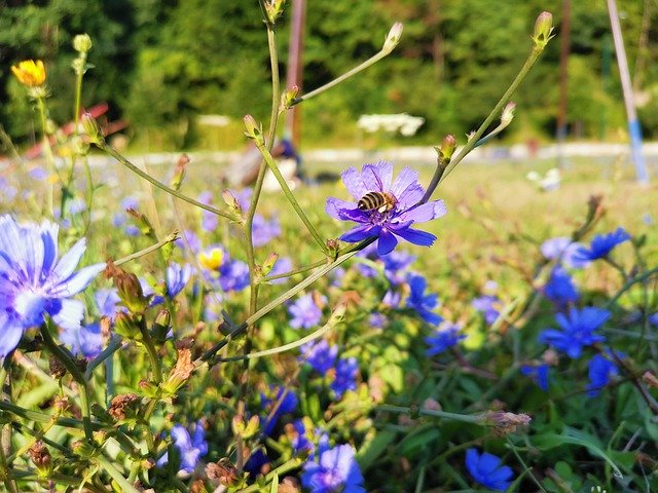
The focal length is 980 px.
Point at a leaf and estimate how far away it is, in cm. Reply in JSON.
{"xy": [575, 441], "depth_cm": 38.9}
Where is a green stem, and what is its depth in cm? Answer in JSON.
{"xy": [284, 299], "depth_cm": 29.9}
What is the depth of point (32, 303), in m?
0.257
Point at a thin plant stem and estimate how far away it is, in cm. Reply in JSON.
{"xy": [482, 128], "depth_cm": 30.5}
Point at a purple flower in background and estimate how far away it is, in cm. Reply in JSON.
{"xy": [386, 215], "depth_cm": 30.6}
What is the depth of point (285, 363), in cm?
55.1
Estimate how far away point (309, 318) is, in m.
0.539
